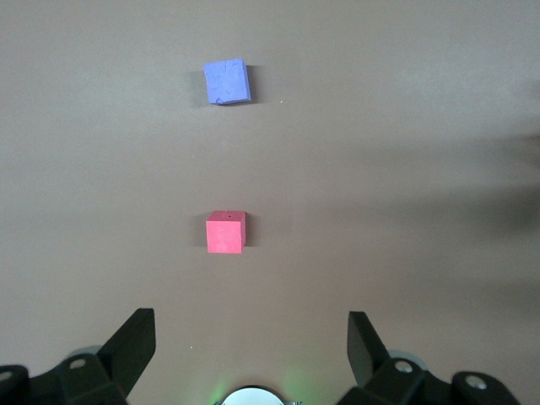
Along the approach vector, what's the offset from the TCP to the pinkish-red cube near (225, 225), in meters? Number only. 0.395
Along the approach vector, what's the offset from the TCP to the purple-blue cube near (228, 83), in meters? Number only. 0.354
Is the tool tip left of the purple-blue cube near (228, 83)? no
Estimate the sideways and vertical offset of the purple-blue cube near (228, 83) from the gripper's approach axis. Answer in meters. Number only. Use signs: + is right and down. -0.058, -0.218
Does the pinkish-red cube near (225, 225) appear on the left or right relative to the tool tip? left
